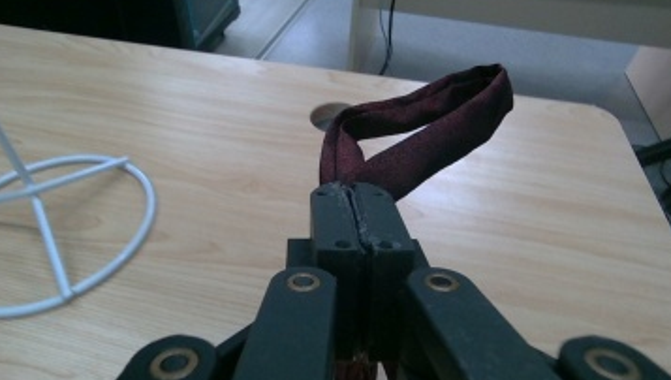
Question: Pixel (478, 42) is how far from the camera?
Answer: 2044 mm

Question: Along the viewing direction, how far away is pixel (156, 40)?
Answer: 1485 mm

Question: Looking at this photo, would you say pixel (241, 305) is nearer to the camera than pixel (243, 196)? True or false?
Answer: true

